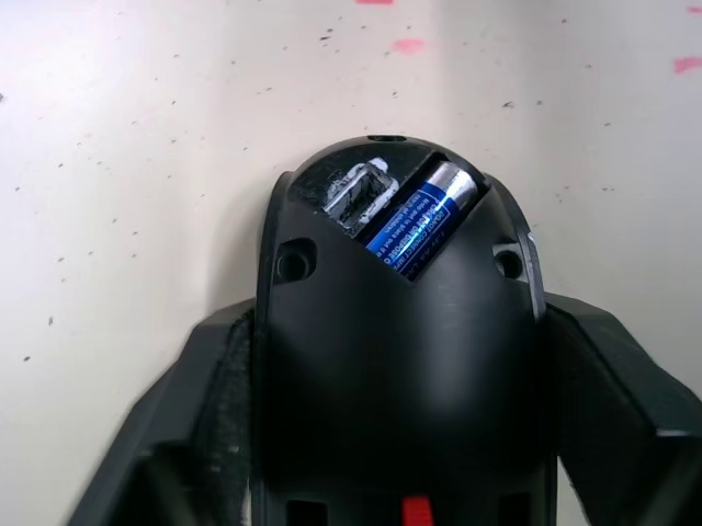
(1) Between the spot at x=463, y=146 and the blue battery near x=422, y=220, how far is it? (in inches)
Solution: 1.7 inches
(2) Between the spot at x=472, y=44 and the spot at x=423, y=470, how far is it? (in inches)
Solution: 4.7 inches
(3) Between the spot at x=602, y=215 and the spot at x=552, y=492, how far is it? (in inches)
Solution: 2.9 inches
